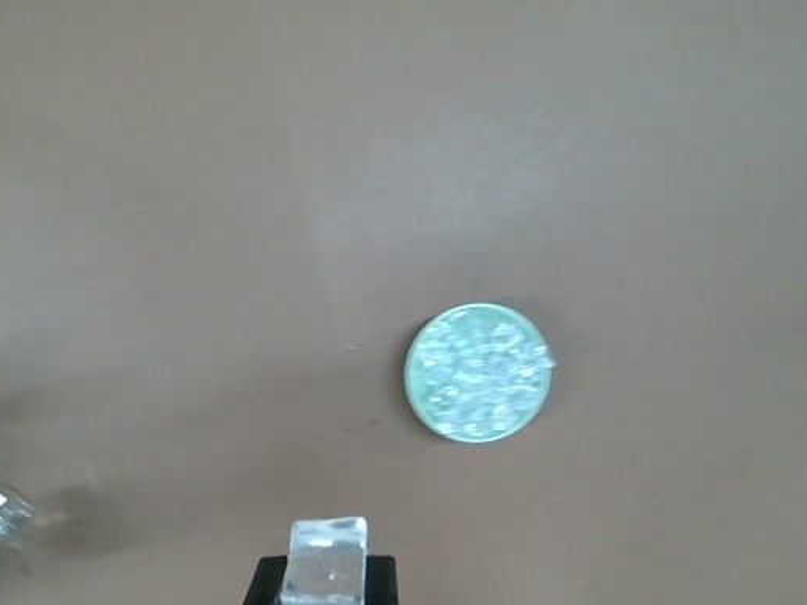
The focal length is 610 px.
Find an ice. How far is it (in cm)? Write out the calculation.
Pixel: (325, 571)
Edge pixels: (286, 578), (363, 581)
Apparent size = sqrt((363 - 286)**2 + (581 - 578)**2) = 77 px
Real size ~ 1.9 cm
Depth = focal length * real size / apparent size = 610 * 1.9 / 77 = 15.1 cm
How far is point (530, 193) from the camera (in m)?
0.606
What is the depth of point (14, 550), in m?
0.663
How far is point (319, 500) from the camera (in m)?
0.655
